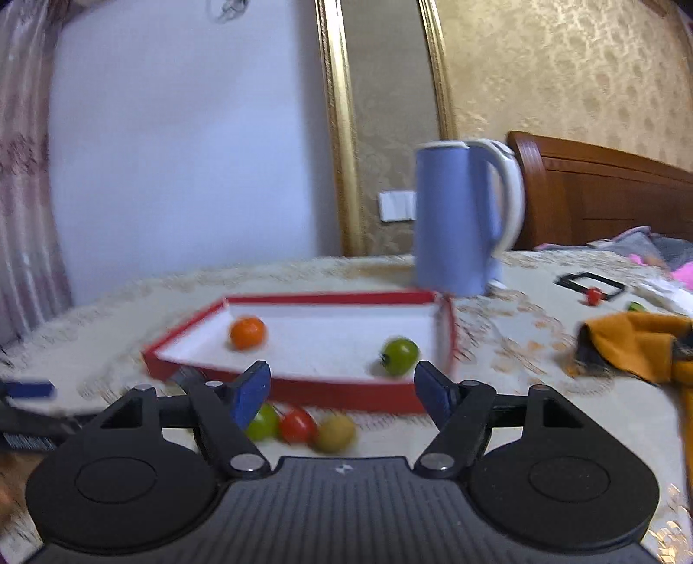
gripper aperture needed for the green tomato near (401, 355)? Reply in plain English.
About 3.5 cm, judging by the image.
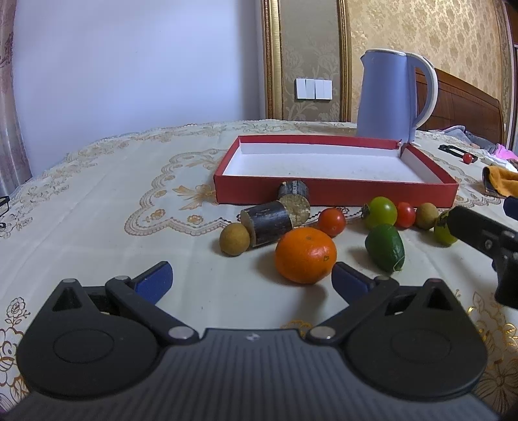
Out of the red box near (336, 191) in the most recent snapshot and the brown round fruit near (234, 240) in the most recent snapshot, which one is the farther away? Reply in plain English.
The red box lies farther out.
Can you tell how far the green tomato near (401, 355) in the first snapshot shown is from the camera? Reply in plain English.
26.9 cm.
